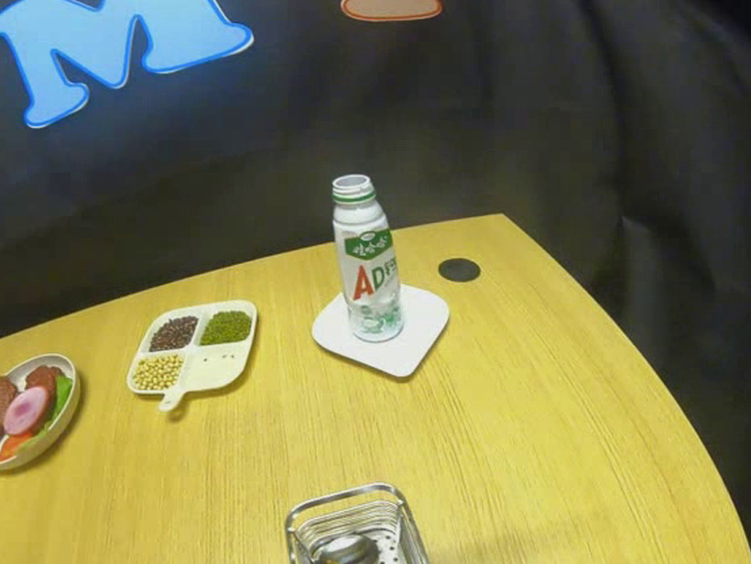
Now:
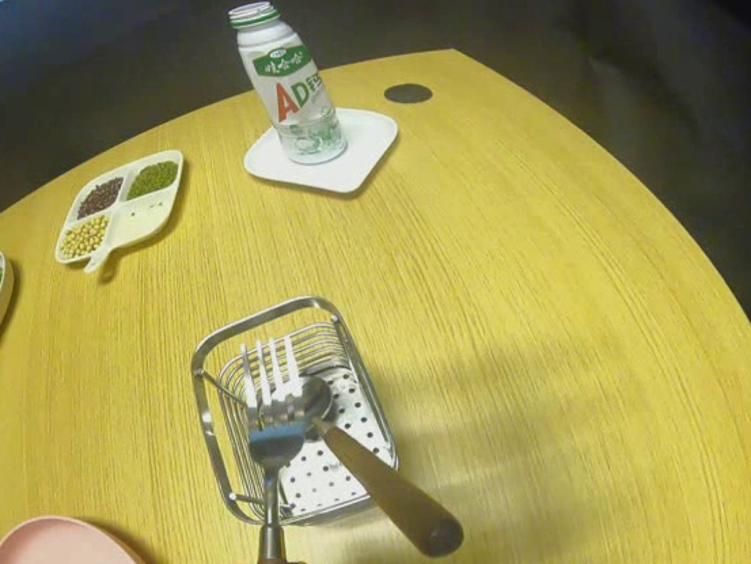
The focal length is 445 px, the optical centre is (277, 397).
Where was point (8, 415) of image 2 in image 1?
[62, 519]
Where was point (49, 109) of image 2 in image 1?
[136, 228]
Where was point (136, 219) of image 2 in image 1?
[209, 366]
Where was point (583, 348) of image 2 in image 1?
[578, 521]
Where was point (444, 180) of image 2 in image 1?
[483, 368]
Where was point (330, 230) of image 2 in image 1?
[383, 410]
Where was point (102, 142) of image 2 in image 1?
[178, 269]
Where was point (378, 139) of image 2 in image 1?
[431, 323]
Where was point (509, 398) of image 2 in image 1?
[515, 561]
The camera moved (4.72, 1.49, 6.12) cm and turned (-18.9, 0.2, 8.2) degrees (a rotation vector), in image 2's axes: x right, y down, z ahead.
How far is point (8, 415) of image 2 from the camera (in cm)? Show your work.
Same point in image 1: (62, 519)
Lens distortion: too large to triangulate
Depth ≈ 37.1 cm
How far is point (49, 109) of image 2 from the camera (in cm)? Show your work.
Same point in image 1: (136, 228)
Lens distortion: too large to triangulate
Depth ≈ 44.2 cm
